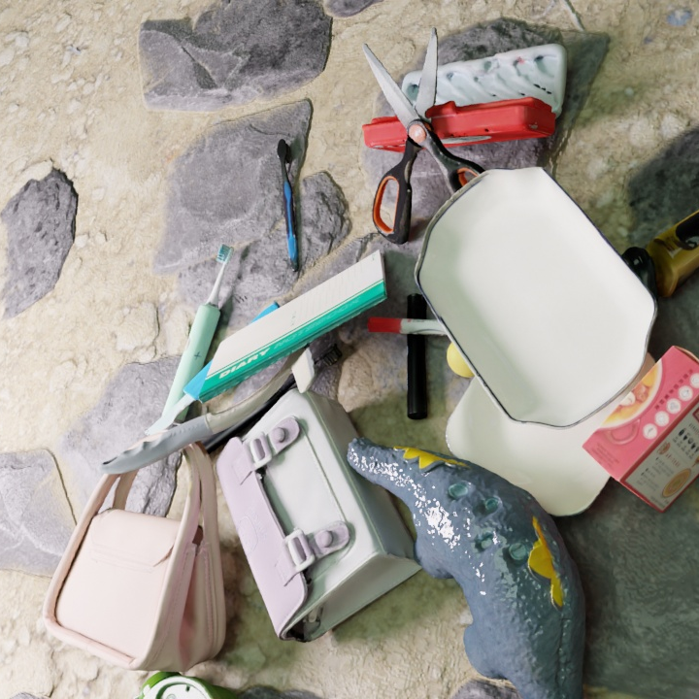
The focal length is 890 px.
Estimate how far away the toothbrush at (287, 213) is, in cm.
106.0
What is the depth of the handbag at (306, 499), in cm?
84.3
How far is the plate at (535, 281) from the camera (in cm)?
78.7
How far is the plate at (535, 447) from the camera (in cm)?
78.2
